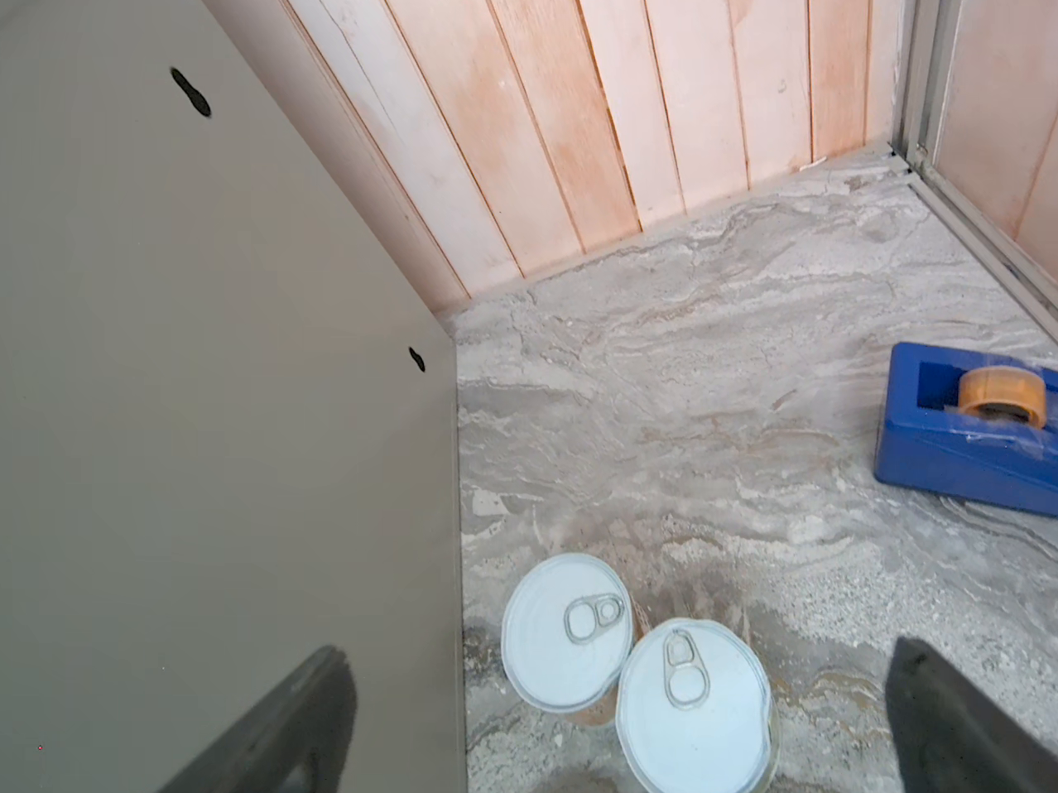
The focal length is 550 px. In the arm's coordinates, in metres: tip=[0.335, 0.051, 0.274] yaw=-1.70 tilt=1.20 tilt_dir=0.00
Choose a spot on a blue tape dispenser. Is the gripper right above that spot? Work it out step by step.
Blue tape dispenser: at (1040, 458)
Spot straight below the gripper: (746, 789)
Error right in the image ≈ 0.171 m
Error up in the image ≈ 0.124 m
Image right, in the arm's axes = (cos(yaw), sin(yaw)) = (cos(-1.70), sin(-1.70)) = (-0.129, -0.992)
Image up, in the arm's axes = (-sin(yaw), cos(yaw)) = (0.992, -0.129)
Move = error right * image right + error up * image up = 0.171 * (-0.129, -0.992) + 0.124 * (0.992, -0.129) = (0.101, -0.186) m
New position = tip + move = (0.335, 0.051) + (0.101, -0.186) = (0.436, -0.135) m
Length of the move = sqrt(0.101^2 + (-0.186)^2) = 0.212 m
Lined up (within 0.02 m)? 0.212 >= 0.02, so no
